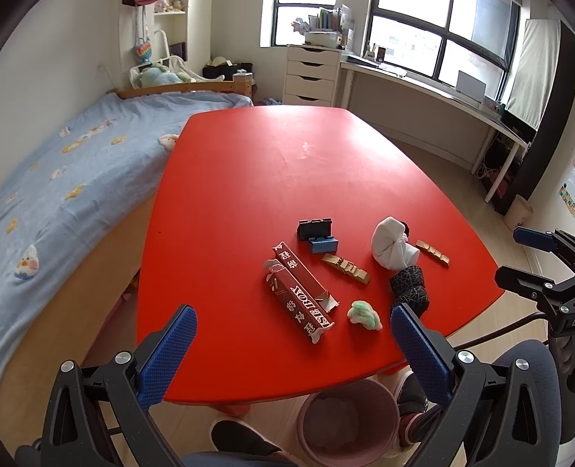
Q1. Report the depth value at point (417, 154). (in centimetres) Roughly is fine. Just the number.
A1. 169

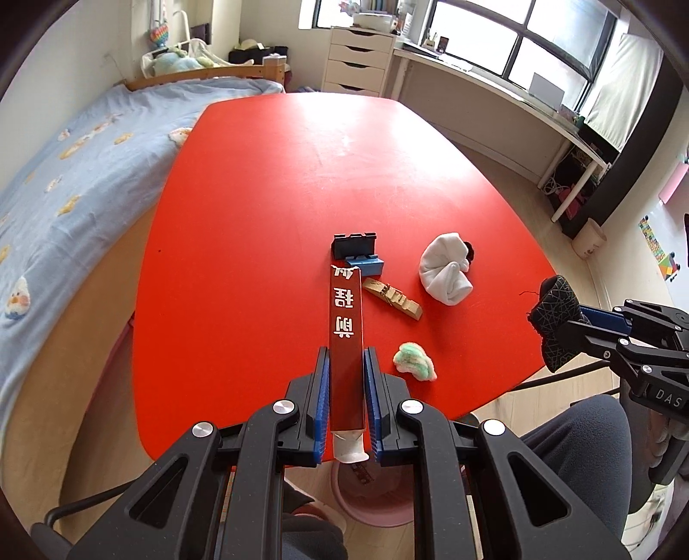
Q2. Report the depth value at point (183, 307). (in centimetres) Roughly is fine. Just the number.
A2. 20

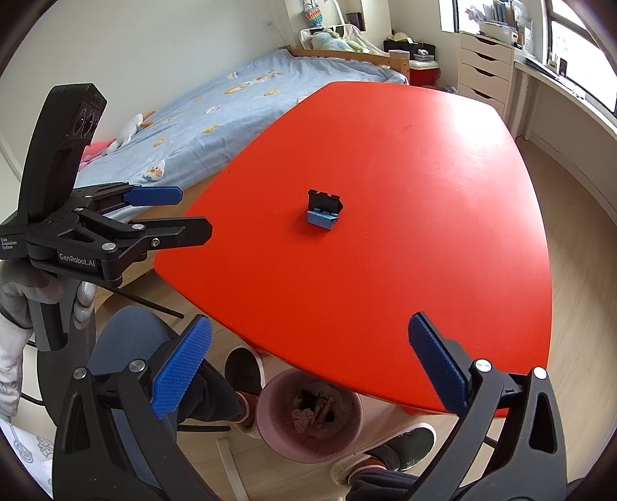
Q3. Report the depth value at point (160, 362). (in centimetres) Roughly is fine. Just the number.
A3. 7

